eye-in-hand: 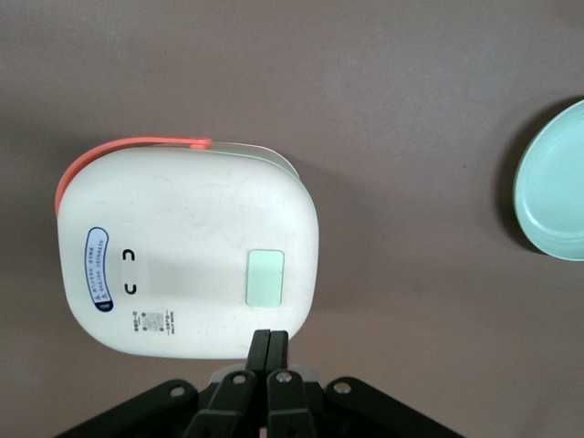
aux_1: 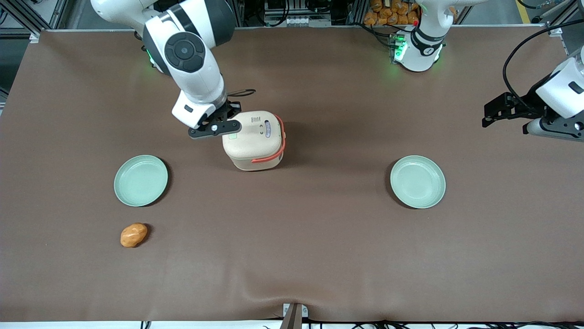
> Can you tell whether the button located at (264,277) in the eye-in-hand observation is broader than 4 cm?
no
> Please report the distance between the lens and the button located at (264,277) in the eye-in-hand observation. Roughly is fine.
approximately 25 cm
